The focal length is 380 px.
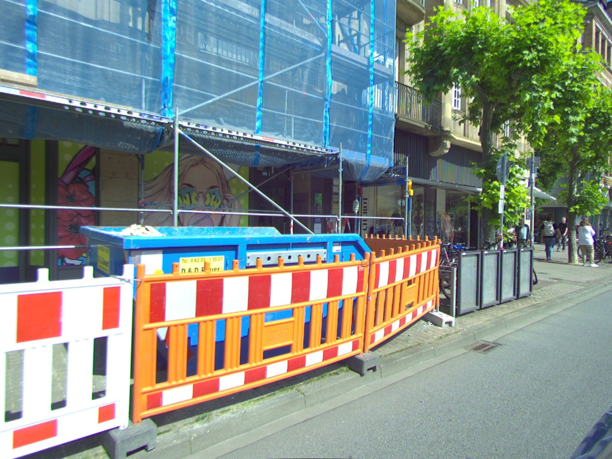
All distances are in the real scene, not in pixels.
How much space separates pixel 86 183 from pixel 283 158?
3.46m

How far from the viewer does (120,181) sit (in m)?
6.87

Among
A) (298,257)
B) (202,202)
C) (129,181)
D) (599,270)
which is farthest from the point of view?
(599,270)

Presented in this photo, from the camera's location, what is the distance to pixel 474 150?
15.0 m

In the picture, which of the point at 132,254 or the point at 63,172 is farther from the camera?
the point at 63,172

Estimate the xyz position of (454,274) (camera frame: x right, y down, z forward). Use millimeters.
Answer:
(2266, 650, 5741)

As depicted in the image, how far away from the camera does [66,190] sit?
21.4 ft

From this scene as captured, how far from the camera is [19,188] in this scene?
6.55 metres

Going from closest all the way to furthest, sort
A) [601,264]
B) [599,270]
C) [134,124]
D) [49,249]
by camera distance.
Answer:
1. [49,249]
2. [134,124]
3. [599,270]
4. [601,264]

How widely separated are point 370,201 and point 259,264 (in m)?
9.26

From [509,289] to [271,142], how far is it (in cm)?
499

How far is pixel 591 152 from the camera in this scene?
14.2 m

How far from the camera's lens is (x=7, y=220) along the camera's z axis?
6.51m

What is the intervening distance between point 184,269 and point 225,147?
3257mm

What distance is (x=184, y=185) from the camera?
7.80 meters

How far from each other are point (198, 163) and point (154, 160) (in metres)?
0.90

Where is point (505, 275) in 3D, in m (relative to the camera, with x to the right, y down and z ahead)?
(3.59, 0.80, 6.78)

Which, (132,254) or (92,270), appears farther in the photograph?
(132,254)

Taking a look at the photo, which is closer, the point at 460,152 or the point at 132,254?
the point at 132,254

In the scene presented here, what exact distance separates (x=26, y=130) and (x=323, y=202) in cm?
662

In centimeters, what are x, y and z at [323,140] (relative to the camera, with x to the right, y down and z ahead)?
(35, -165, 732)

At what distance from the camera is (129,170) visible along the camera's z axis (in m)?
6.96

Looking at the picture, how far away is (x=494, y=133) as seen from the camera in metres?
15.1
